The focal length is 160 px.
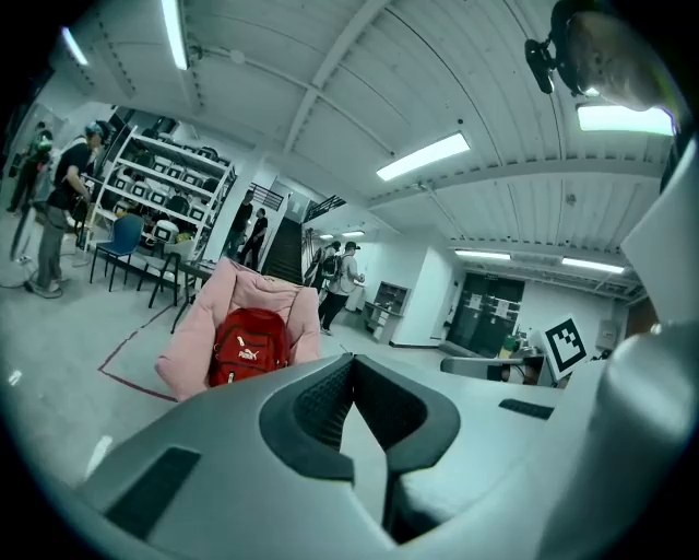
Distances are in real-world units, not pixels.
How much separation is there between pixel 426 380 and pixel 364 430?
1.604m

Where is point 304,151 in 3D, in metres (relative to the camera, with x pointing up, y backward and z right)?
(2.364, -2.572, -0.845)

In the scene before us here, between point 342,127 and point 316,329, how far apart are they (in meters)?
2.578

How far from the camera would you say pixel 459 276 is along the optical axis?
4700 millimetres

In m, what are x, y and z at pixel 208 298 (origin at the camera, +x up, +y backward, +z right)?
(-0.092, -0.634, -0.665)

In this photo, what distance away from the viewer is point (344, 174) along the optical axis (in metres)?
2.973

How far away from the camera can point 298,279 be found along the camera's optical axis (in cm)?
534.9

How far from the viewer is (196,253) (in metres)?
1.942

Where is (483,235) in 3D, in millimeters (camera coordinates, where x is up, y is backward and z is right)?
(951, -3025, 2970)

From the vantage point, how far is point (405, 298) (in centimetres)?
355.8

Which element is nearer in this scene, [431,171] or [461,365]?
[461,365]

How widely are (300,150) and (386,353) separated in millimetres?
4202

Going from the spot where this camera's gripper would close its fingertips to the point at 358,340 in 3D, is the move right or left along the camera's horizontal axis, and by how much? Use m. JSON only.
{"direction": "right", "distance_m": 0.177}

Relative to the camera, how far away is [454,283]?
15.182 feet

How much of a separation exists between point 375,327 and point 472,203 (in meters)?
3.280

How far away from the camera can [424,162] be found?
1558 millimetres

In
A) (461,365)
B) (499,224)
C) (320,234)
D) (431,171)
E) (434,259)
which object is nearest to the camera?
(461,365)

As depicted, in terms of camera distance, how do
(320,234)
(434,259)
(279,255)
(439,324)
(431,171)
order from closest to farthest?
(431,171), (434,259), (439,324), (279,255), (320,234)

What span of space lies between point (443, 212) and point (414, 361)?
3.019m

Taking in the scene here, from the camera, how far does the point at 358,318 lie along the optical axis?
418.4 centimetres

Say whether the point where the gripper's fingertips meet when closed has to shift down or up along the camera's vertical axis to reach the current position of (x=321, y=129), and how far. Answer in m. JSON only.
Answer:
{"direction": "up", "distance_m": 2.285}

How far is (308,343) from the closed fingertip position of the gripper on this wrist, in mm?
788

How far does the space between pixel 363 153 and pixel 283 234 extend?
411.2cm

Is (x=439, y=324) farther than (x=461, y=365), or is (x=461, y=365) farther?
(x=439, y=324)

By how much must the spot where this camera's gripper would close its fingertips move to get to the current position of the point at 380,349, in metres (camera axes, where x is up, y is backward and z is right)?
(-1.365, -3.002, 0.610)

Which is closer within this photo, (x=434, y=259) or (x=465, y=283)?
(x=434, y=259)

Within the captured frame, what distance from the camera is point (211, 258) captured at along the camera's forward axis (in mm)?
2212
